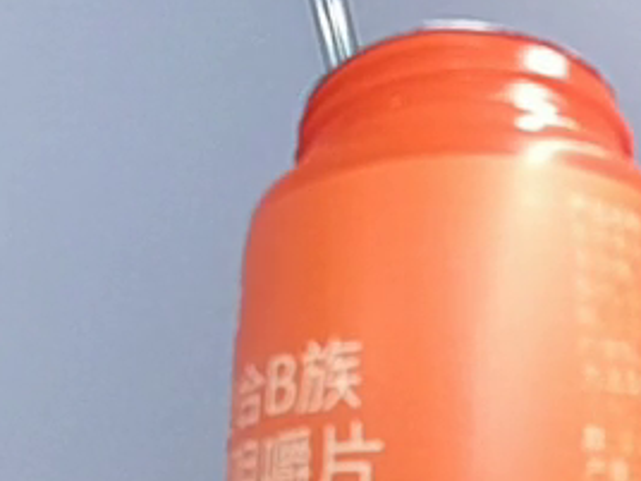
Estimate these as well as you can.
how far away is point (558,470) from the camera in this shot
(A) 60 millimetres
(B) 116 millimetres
A
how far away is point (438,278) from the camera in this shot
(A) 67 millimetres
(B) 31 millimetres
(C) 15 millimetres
A
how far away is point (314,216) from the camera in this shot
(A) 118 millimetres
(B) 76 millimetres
B
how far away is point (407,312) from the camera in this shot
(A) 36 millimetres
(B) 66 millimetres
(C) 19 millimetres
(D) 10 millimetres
B
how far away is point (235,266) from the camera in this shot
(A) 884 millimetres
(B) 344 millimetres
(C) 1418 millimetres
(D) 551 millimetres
A
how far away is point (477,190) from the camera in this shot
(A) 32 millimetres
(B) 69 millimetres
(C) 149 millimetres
B
